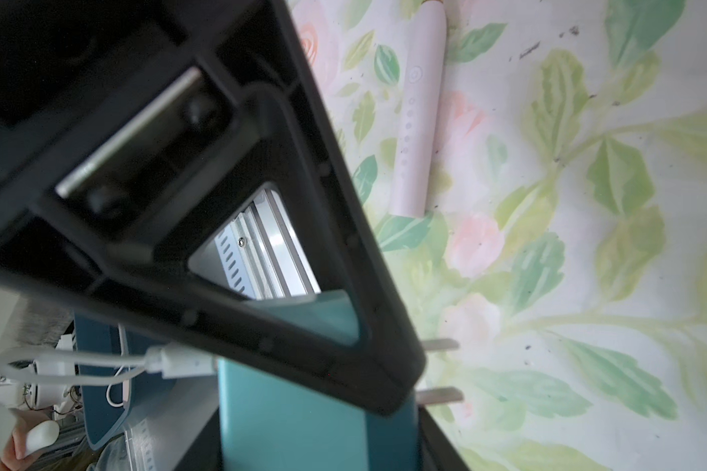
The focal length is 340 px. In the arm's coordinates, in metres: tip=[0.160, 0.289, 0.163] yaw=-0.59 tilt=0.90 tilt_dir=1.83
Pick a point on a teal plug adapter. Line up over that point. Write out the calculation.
Teal plug adapter: pixel (295, 427)
Spot straight below the gripper: (495, 327)
Error right in the image ≈ 0.011 m (measured parallel to the ground, though from here the point appears left of the landing spot)
Error up in the image ≈ 0.006 m (measured parallel to the ground, though from here the point appears below the landing spot)
Image right, in the arm's axes = (cos(yaw), sin(yaw)) = (cos(-0.59), sin(-0.59)) = (0.831, -0.556)
Image up, in the arm's axes = (-sin(yaw), cos(yaw)) = (0.556, 0.831)
Move = error right × image right + error up × image up = 0.011 × (0.831, -0.556) + 0.006 × (0.556, 0.831) = (0.012, -0.001) m
Goal = tip + move = (0.160, 0.289) + (0.012, -0.001) = (0.172, 0.288) m
Length of the move = √(0.012² + (-0.001)²) = 0.012 m
Lined up before moving (within 0.02 m)? 0.012 < 0.02, so yes
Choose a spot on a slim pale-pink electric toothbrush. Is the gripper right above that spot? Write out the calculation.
Slim pale-pink electric toothbrush: pixel (417, 105)
Spot straight below the gripper: (495, 327)
Error right in the image ≈ -0.037 m
Error up in the image ≈ 0.133 m
Image right, in the arm's axes = (cos(yaw), sin(yaw)) = (cos(-0.59), sin(-0.59)) = (0.831, -0.556)
Image up, in the arm's axes = (-sin(yaw), cos(yaw)) = (0.556, 0.831)
Move = error right × image right + error up × image up = -0.037 × (0.831, -0.556) + 0.133 × (0.556, 0.831) = (0.043, 0.131) m
Goal = tip + move = (0.160, 0.289) + (0.043, 0.131) = (0.203, 0.420) m
Length of the move = √(0.043² + 0.131²) = 0.138 m
Lined up (within 0.02 m)? 0.138 ≥ 0.02, so no
